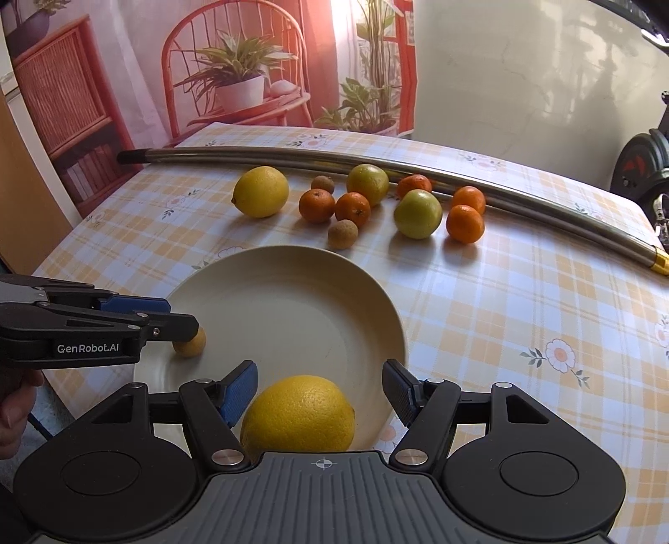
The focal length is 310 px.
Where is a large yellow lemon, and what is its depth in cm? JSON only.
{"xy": [261, 191], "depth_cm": 30.5}
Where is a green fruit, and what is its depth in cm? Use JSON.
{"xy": [419, 212], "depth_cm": 26.5}
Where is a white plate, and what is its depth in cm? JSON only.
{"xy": [293, 310], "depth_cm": 25.0}
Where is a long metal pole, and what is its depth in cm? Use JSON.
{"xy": [514, 201], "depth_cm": 28.9}
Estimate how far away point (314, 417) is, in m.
0.114
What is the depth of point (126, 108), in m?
0.540
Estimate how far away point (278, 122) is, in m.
0.812
